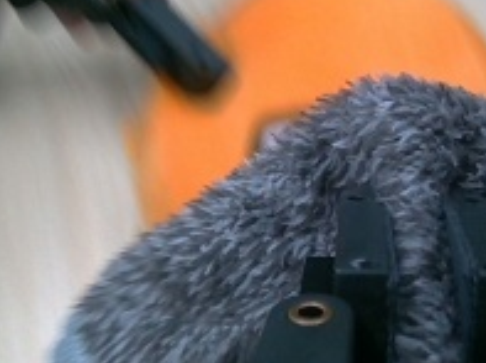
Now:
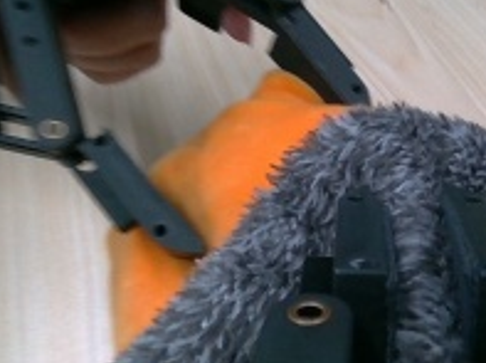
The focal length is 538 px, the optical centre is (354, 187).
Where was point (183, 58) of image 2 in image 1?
hidden
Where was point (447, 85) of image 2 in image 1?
hidden
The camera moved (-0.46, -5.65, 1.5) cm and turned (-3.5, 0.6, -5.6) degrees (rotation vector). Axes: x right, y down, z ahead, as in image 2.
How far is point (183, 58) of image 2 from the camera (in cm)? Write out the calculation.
In image 1: hidden, so can't triangulate
Depth ≈ 32.3 cm
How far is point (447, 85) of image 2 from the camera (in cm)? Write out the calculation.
In image 1: hidden, so can't triangulate
Depth ≈ 30.5 cm
